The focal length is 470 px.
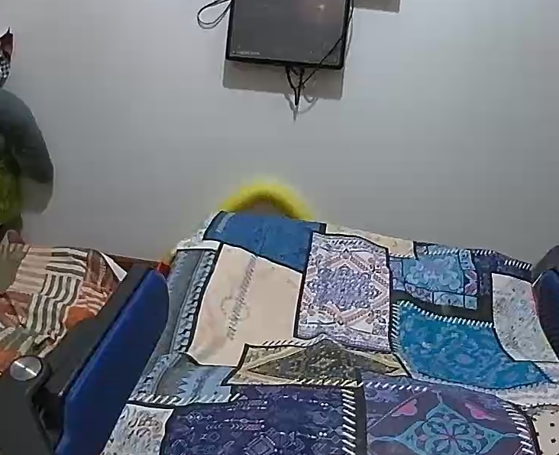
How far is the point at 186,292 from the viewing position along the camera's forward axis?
79.7 cm

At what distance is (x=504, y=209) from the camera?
1.681 meters

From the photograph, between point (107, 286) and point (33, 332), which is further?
point (107, 286)

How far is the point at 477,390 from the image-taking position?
2.009ft

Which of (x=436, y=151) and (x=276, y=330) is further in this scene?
(x=436, y=151)

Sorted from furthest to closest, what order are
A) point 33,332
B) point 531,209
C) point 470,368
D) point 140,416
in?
point 531,209 > point 33,332 > point 470,368 > point 140,416

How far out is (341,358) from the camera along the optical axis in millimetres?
637

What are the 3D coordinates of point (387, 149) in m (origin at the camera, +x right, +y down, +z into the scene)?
(0.386, -0.277, 1.632)

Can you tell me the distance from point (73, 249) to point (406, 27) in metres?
1.289

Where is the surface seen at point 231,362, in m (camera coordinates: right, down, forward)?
(-0.076, 0.204, 0.684)

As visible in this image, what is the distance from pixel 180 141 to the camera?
1.673 meters

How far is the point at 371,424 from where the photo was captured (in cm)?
48.8

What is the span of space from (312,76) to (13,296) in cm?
118.2

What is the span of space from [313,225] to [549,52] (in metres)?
1.204

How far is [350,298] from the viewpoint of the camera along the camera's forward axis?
2.903 feet

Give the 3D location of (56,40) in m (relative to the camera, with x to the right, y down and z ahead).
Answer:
(-0.897, -0.668, 1.575)

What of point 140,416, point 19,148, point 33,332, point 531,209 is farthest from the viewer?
point 531,209

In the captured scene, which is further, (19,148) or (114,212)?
(114,212)

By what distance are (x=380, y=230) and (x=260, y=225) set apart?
0.850 metres

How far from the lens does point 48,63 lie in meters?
1.603

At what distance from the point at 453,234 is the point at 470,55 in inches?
26.99

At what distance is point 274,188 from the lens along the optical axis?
5.604 ft

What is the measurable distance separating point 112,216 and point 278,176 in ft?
2.244
